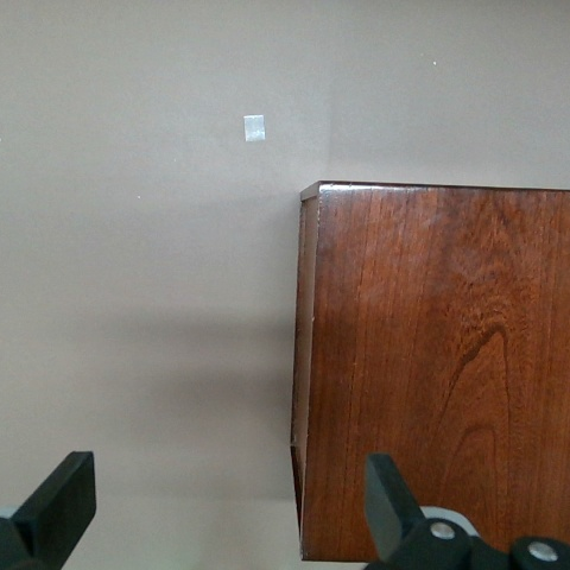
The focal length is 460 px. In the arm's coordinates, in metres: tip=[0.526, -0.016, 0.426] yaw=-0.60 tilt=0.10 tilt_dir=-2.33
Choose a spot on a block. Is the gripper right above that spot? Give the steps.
Block: pixel (455, 308)
Spot straight below the gripper: (257, 276)
Offset right in the picture ≈ 0.170 m
Offset up in the picture ≈ 0.003 m
Picture right, in the arm's axes = (cos(yaw), sin(yaw)) = (cos(-0.60), sin(-0.60)) = (0.825, -0.565)
Picture up, in the arm's axes = (-sin(yaw), cos(yaw)) = (0.565, 0.825)
Move = offset right × picture right + offset up × picture up = 0.170 × (0.825, -0.565) + 0.003 × (0.565, 0.825) = (0.142, -0.094) m
Target = tip + move = (0.526, -0.016) + (0.142, -0.094) = (0.668, -0.110) m
Distance to move = √(0.142² + (-0.094)²) = 0.170 m
Lined up (within 0.02 m)? 0.170 ≥ 0.02, so no
